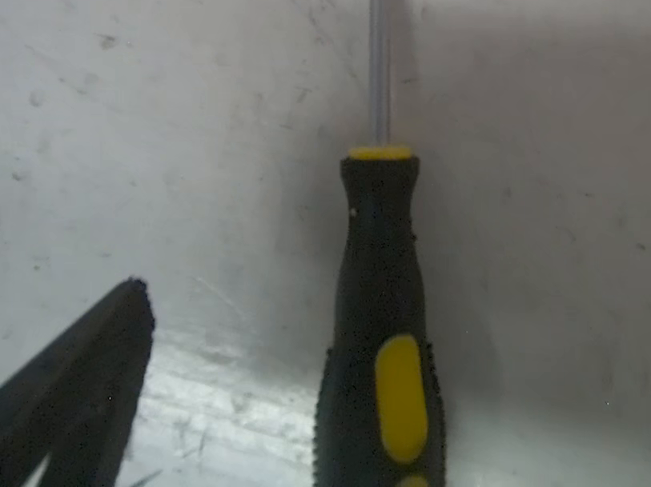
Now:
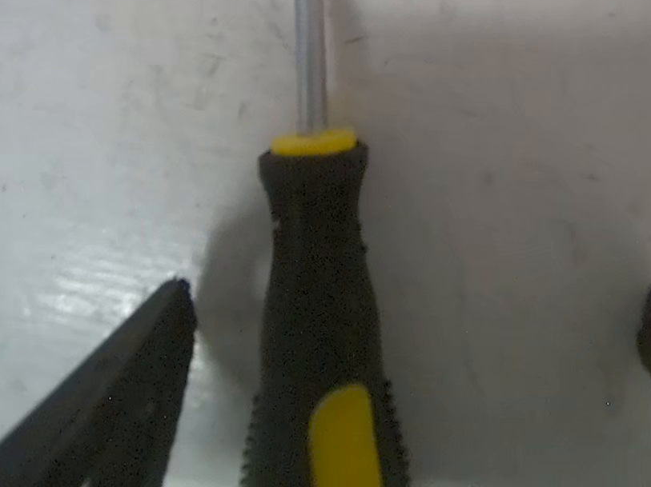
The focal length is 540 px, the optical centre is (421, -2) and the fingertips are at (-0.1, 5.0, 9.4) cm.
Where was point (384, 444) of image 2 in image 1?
[428, 391]
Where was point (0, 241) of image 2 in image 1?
[127, 227]
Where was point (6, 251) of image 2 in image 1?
[131, 235]
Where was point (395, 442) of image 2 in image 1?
[436, 393]
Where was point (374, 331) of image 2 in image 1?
[421, 302]
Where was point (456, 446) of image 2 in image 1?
[484, 402]
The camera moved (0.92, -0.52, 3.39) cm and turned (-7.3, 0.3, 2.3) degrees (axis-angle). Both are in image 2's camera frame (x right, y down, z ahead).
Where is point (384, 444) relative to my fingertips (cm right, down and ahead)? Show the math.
Same point in image 1: (428, 391)
Lens distortion: small
With the camera's turn undone = (428, 391) rotated by (7.3, -0.3, -2.3) degrees = (438, 294)
Shift in y = 294 - 444 = -150 px
Pixels from centre = 294 - (-2) = 296 px
Depth = (focal length * move down - pixels from centre * move ahead) / shift = (540 * (-0.52) - 296 * 3.39) / (-150) = (-280.8 - 1003.44) / (-150) = -1284.24 / (-150) = 8.6 cm
Right of the camera ~ -0.6 cm
Down from the camera ~ 6.7 cm
Offset = (right, down, depth) - fingertips = (-0.6, 6.7, 8.6) - (-0.1, 5.0, 9.4) = (-0.5, 1.7, -0.8) cm
Would closing now pinch that exact spot? maybe
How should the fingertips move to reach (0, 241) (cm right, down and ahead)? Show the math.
Same point in image 1: (127, 227)
Lens distortion: small
With the camera's turn undone = (127, 227) rotated by (7.3, -0.3, -2.3) degrees = (144, 161)
Shift in x = 144 - 0 = 144 px
Pixels from centre = 144 - 421 = -277 px
Depth = (focal length * move right - pixels from centre * move ahead) / shift = (540 * 0.92 - (-277) * 3.39) / 144 = (496.8 - (-939.03)) / 144 = 1435.83 / 144 = 10.0 cm
Right of the camera ~ -7.8 cm
Down from the camera ~ 4.2 cm
Offset = (right, down, depth) - fingertips = (-7.8, 4.2, 10.0) - (-0.1, 5.0, 9.4) = (-7.7, -0.8, 0.6) cm
Would closing now pinch that exact spot? no
